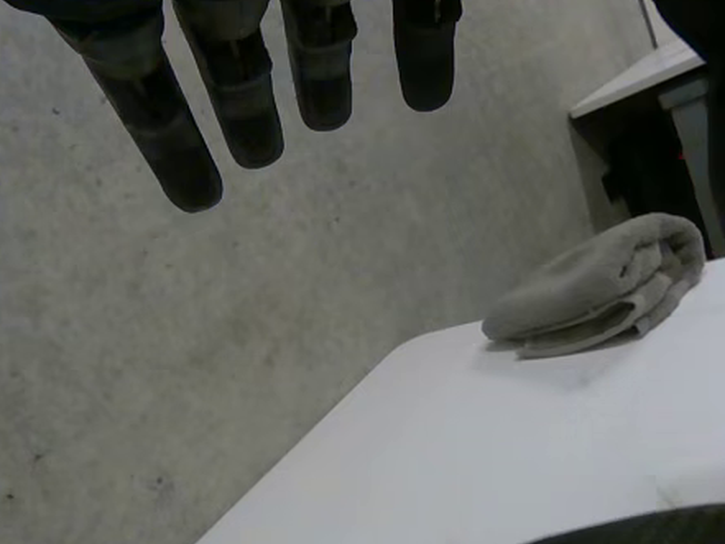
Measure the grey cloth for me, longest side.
roughly 23.0 centimetres

